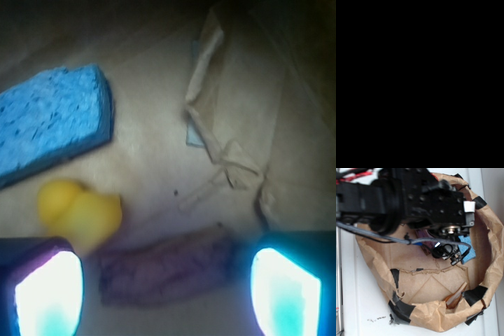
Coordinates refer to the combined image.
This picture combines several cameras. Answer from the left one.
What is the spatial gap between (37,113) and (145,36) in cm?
6.0

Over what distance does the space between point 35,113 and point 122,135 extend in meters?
0.04

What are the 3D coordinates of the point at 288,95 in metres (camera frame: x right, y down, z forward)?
(0.057, -0.035, 0.110)

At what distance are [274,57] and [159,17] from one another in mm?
57

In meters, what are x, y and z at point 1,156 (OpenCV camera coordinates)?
(-0.067, -0.004, 0.088)

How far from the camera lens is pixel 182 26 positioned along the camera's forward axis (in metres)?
0.11

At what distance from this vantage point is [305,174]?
0.11 m

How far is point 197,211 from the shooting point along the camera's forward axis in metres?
0.10

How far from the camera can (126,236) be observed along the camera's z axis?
0.10 metres

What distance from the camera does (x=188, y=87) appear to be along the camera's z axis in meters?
0.10

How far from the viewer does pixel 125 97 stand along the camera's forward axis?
0.346ft

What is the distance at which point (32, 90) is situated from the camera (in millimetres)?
90

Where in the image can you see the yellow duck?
(80,213)

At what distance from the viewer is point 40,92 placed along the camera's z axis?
0.09m

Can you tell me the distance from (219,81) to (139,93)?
0.04m
